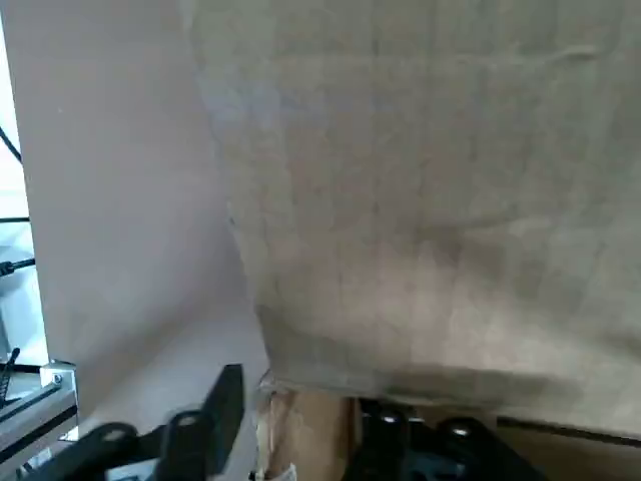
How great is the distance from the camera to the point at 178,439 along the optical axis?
0.322 ft

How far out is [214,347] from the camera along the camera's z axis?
34.2cm

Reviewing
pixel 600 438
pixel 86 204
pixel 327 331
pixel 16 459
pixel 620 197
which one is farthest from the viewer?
pixel 86 204

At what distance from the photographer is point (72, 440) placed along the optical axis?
0.38 meters

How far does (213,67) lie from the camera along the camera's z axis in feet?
0.26

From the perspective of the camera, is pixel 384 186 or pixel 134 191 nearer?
pixel 384 186

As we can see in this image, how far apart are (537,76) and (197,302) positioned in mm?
319

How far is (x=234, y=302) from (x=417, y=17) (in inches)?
11.52

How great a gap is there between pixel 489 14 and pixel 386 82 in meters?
0.02

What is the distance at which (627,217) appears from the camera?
7.9cm

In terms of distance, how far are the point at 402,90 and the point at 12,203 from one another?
43.8 cm

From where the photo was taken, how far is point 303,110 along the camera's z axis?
8.2cm

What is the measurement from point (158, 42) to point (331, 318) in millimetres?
310

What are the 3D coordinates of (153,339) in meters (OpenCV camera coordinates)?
(-0.155, 0.089, 0.356)

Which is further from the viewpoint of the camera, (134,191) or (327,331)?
(134,191)

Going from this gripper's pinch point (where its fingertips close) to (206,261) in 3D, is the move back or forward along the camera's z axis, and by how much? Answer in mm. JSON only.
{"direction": "forward", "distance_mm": 177}

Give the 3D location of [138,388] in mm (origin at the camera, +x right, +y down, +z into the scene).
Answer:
(-175, 139, 367)

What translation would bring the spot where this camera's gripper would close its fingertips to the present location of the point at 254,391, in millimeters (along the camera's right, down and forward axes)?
(-50, 76, 184)

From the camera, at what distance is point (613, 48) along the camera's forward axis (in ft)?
0.22

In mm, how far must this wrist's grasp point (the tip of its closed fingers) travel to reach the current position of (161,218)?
236

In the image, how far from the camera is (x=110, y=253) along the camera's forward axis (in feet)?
1.16

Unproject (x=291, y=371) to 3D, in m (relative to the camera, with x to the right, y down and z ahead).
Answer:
(-0.009, 0.040, 0.121)

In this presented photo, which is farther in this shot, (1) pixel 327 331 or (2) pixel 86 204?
(2) pixel 86 204

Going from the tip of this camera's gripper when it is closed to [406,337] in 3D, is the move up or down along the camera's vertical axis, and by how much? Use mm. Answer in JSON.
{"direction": "up", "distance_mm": 29}

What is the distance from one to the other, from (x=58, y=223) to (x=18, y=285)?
9.0 centimetres

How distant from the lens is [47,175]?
1.171 feet

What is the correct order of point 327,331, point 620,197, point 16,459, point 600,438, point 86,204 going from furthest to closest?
1. point 86,204
2. point 16,459
3. point 600,438
4. point 327,331
5. point 620,197
